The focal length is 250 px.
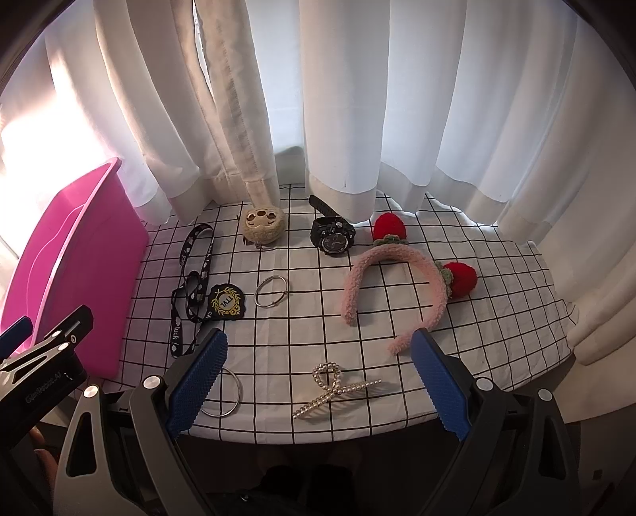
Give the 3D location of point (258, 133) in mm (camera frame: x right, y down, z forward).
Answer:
(-88, -195, 305)

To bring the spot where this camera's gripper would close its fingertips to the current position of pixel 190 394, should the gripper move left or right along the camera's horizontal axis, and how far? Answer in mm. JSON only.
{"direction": "left", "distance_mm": 48}

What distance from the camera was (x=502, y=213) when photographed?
0.383 m

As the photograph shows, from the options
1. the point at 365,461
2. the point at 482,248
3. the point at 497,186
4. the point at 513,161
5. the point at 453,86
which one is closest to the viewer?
the point at 453,86

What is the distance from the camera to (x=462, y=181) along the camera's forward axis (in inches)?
14.87

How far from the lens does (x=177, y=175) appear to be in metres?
0.348

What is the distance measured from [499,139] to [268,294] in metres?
0.452

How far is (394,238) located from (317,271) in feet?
0.416

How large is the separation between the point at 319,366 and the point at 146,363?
0.864ft

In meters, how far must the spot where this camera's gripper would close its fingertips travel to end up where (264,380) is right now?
0.197

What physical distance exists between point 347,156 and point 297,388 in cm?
30.7

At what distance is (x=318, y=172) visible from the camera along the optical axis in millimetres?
360

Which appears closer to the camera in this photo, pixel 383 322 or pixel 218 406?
pixel 218 406

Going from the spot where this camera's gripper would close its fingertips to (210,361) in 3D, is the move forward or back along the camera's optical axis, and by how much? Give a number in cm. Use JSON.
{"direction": "back", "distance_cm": 3.8}

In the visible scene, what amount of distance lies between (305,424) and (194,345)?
185mm

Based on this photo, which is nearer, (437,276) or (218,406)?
(218,406)

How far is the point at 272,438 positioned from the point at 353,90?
0.419 meters

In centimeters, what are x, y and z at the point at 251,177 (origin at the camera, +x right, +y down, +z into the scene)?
(-11.2, -14.9, 36.7)

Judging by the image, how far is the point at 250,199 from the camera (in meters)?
0.418

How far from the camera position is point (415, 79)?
228mm

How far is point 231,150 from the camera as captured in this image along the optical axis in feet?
1.051

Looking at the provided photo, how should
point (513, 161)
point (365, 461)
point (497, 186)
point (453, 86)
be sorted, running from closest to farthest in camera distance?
point (453, 86), point (513, 161), point (497, 186), point (365, 461)

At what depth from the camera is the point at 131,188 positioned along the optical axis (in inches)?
13.19

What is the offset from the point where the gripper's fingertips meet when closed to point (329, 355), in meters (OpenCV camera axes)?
(0.011, 0.075, 0.170)

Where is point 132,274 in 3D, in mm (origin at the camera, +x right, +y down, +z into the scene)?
(-337, 11, 346)

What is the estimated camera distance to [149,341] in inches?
11.79
